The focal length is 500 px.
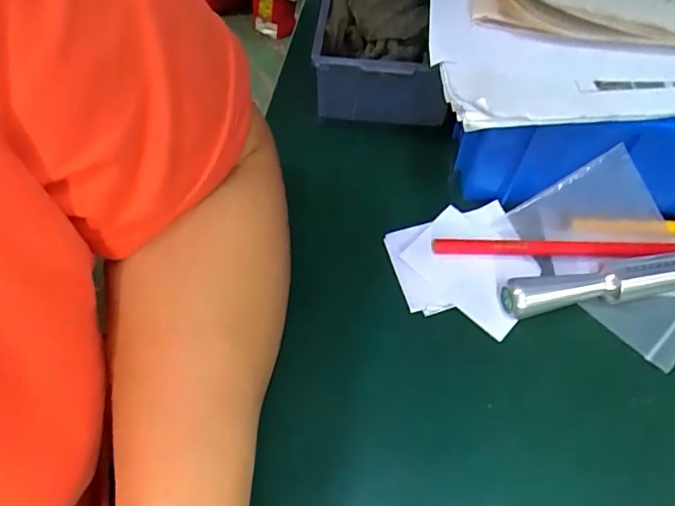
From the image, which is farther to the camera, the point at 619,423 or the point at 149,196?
the point at 619,423

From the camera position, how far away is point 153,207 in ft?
0.63

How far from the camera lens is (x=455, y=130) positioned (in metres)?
0.33

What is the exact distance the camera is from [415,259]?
0.964 ft

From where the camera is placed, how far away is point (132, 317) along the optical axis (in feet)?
0.69

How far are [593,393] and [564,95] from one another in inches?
5.97

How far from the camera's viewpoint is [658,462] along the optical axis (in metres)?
0.24

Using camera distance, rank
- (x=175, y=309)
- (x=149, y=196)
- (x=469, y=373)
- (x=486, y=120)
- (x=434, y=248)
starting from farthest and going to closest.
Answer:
(x=434, y=248), (x=469, y=373), (x=486, y=120), (x=175, y=309), (x=149, y=196)

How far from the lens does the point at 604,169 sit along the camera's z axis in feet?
0.90

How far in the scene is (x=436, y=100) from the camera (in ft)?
1.08

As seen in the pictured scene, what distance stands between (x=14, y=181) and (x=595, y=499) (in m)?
0.27

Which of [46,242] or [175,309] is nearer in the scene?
[46,242]

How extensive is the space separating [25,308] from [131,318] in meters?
0.05

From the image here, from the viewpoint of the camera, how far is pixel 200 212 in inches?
8.78

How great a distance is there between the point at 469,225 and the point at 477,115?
0.09m

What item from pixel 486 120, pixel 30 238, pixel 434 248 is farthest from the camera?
pixel 434 248

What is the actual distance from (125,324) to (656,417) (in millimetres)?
261

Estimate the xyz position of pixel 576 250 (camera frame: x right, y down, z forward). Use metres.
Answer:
(0.142, -0.002, 0.295)

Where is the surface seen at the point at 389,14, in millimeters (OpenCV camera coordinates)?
(34, -155, 327)

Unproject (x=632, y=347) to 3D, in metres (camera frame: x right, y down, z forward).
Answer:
(0.162, 0.052, 0.273)

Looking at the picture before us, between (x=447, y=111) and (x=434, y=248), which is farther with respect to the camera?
(x=447, y=111)

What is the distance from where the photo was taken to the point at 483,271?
0.948 ft

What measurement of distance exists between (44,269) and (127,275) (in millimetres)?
51
